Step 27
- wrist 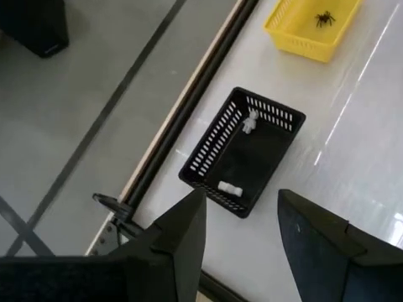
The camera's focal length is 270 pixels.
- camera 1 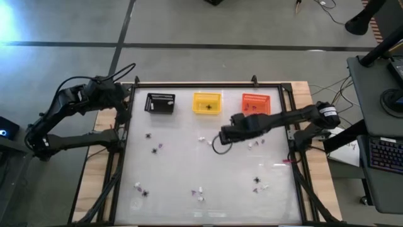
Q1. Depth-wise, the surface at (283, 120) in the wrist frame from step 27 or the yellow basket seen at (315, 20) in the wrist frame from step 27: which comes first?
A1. The surface at (283, 120) in the wrist frame from step 27.

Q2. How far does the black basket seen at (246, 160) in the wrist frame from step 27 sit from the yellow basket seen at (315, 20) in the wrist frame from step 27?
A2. 262 mm.

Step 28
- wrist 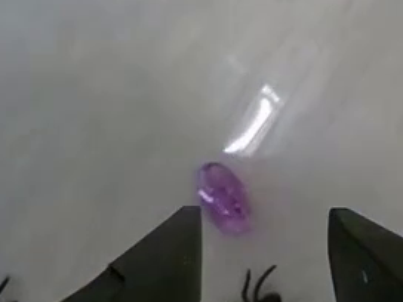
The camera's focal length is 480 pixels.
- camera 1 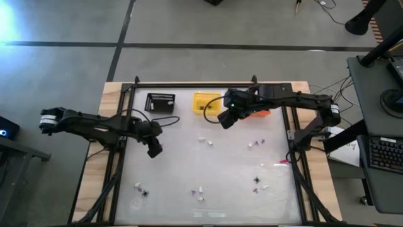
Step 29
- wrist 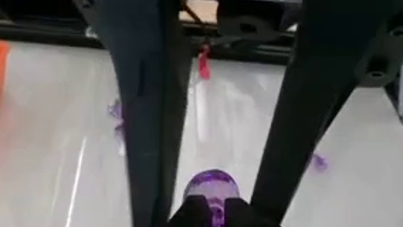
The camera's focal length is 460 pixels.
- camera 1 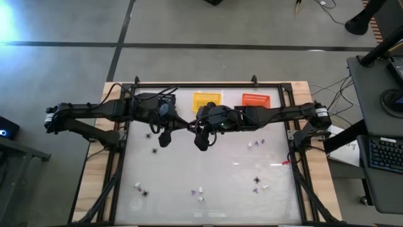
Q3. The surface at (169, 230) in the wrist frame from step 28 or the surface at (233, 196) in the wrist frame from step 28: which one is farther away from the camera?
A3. The surface at (233, 196) in the wrist frame from step 28.

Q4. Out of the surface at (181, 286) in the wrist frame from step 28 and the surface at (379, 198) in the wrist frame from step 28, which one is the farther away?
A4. The surface at (379, 198) in the wrist frame from step 28.

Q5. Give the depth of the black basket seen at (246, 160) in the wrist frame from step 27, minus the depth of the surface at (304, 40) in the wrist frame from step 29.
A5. 292 mm.

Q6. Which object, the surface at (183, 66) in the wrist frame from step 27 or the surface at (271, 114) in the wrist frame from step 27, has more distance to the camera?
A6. The surface at (183, 66) in the wrist frame from step 27.

